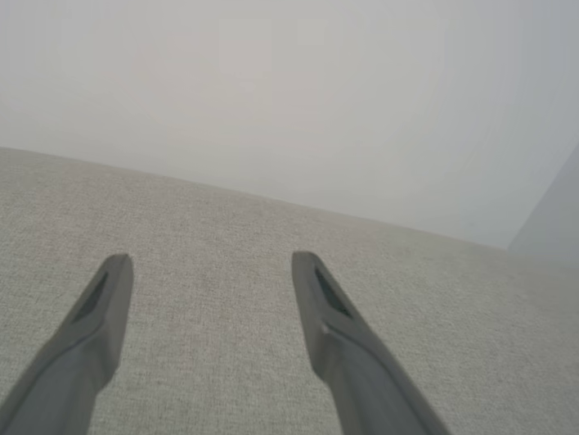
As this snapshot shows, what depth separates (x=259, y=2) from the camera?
1.898 ft

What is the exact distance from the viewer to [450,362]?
1.029 feet

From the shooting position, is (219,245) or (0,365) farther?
(219,245)

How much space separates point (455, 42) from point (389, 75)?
0.345 feet

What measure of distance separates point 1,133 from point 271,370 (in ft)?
2.033

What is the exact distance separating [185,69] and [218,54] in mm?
56

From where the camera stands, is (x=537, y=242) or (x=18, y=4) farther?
(x=537, y=242)

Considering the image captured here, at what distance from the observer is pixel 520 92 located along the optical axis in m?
0.715

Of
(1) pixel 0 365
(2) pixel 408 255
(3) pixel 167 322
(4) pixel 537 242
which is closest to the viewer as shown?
(1) pixel 0 365

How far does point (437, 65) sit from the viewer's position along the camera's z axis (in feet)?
2.199

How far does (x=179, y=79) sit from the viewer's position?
607 millimetres

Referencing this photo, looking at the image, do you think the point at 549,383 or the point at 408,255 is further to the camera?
the point at 408,255

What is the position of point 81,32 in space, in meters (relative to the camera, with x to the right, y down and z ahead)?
(-0.305, -0.276, 0.549)

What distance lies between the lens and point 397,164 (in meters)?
0.740

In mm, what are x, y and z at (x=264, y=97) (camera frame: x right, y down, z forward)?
(-39, -194, 644)

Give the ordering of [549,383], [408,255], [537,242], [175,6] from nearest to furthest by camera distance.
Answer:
[549,383], [408,255], [175,6], [537,242]

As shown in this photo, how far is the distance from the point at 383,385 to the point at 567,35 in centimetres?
80.2

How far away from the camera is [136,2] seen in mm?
547

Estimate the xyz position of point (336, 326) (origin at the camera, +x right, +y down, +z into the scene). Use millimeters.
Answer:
(9, 21, 80)

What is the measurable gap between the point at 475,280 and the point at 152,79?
0.514 m

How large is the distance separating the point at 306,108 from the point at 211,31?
0.624 ft

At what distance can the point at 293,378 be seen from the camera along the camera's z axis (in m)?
0.252

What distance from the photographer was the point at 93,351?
0.073 meters
